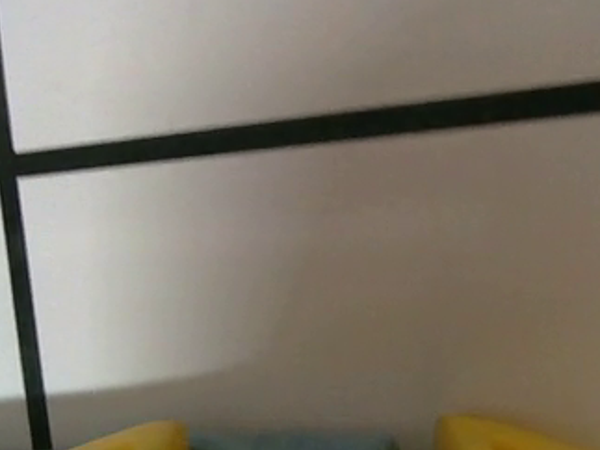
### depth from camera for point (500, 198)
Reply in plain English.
The z-distance from the camera to point (500, 198) is 9.1 cm.

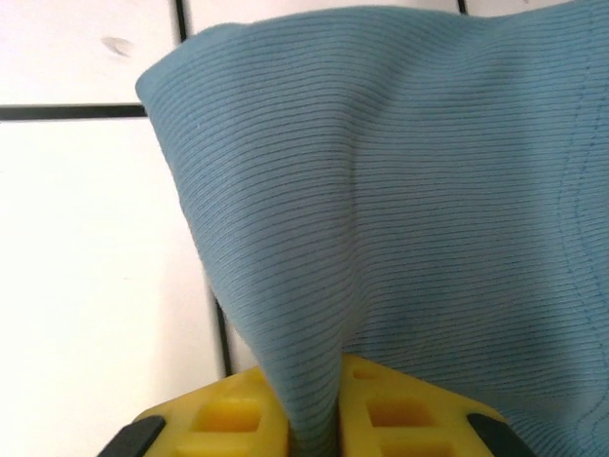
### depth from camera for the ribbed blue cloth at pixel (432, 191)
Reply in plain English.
The z-distance from the camera to the ribbed blue cloth at pixel (432, 191) is 11.0 cm.

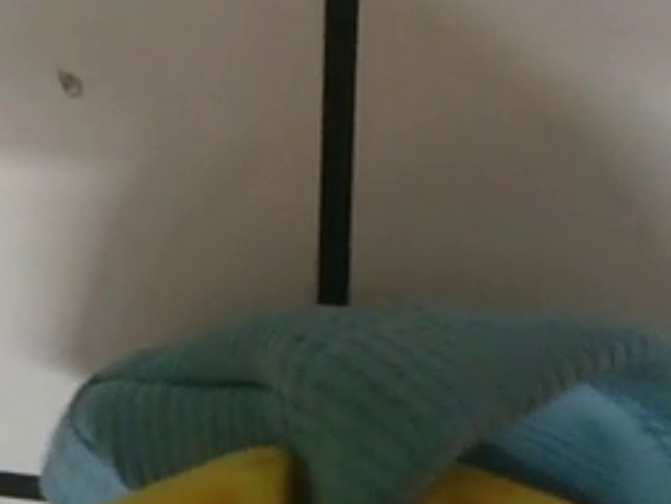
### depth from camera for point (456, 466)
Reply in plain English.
The z-distance from the camera to point (456, 466) is 9.0 cm.

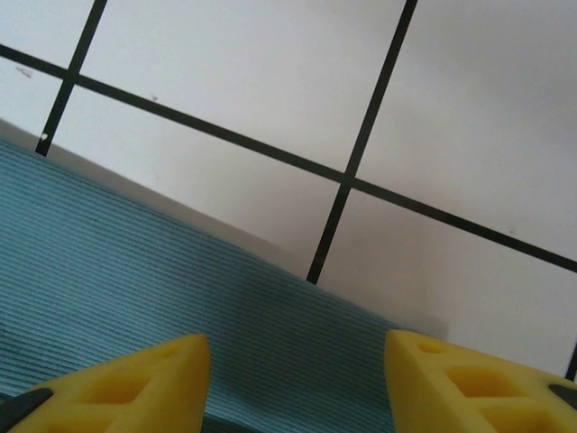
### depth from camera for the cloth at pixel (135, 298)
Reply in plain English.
The z-distance from the camera to the cloth at pixel (135, 298) is 11.5 cm.

